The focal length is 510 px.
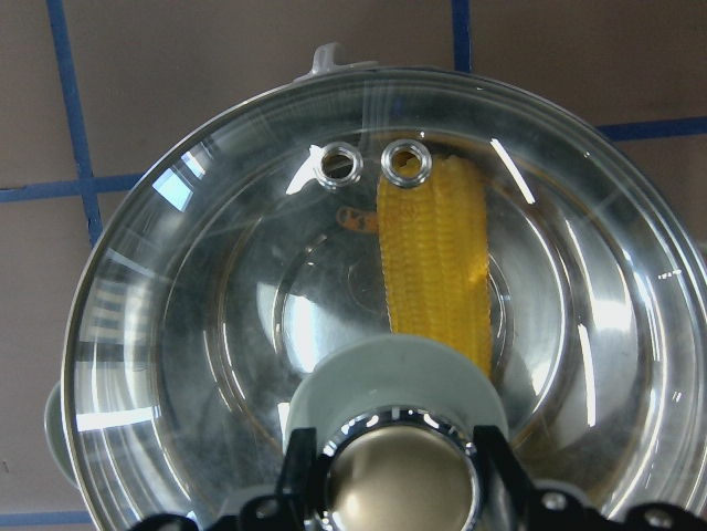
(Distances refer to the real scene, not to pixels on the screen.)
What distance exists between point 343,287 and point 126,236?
0.419ft

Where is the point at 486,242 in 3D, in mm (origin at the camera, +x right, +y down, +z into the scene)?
(59, -9, 237)

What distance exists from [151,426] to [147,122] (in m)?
0.188

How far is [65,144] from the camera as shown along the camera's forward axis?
12.59 inches

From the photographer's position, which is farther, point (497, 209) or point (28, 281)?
point (28, 281)

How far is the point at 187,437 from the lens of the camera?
0.746 ft

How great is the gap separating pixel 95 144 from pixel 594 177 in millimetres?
288

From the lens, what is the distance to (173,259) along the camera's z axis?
0.208 m

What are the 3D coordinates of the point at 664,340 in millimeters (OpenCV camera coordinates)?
(115, 29, 192)

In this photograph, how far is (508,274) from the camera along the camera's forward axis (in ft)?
0.823

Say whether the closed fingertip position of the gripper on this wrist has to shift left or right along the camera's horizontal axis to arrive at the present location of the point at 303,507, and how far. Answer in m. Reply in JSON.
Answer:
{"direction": "left", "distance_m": 0.024}

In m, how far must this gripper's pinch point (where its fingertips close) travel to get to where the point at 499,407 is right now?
0.036

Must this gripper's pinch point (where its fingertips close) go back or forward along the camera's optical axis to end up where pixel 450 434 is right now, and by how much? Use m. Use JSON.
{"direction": "back", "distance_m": 0.024}

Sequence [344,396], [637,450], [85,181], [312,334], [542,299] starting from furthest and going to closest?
1. [85,181]
2. [312,334]
3. [542,299]
4. [637,450]
5. [344,396]

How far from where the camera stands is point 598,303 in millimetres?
220

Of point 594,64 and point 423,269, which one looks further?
point 594,64

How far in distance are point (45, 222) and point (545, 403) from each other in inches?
12.61

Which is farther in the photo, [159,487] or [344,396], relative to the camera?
[159,487]

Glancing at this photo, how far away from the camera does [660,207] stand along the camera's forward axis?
0.173 meters

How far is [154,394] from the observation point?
21.9 cm

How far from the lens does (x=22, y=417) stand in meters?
0.361

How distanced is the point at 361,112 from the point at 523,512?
142 mm

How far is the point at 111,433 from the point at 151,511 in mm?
37

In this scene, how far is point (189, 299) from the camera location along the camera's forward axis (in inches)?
8.91

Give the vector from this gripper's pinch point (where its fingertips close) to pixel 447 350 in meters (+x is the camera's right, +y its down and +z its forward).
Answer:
(0.017, -0.032, 0.002)

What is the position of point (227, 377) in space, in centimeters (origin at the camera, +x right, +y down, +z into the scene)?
(-6.7, 5.8, 25.6)

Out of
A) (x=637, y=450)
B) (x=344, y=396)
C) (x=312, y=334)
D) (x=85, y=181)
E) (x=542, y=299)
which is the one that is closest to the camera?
(x=344, y=396)
